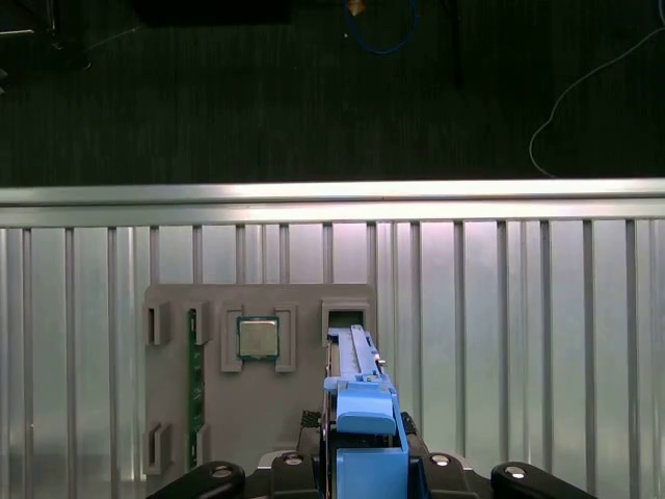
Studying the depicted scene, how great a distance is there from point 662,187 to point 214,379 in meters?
0.44

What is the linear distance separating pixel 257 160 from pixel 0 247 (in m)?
0.85

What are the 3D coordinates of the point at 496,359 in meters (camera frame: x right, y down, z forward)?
(0.149, 0.096, 0.373)

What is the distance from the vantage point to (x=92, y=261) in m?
0.37

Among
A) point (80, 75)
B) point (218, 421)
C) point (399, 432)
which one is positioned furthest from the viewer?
point (80, 75)

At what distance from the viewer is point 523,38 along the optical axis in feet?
3.96

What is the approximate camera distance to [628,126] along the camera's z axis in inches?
47.53

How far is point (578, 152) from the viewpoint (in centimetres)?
120.3

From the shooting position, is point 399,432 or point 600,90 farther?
point 600,90

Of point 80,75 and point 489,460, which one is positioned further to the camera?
point 80,75

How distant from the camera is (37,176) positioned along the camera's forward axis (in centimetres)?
118.0

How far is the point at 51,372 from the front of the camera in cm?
37.3

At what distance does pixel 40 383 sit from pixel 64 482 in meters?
0.09

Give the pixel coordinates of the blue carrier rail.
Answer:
(364,417)

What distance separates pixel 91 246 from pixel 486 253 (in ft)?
1.19

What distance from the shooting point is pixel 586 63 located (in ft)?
3.97

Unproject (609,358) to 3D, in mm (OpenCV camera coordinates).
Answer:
(254, 95, 373)

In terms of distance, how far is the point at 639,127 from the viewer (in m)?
1.21
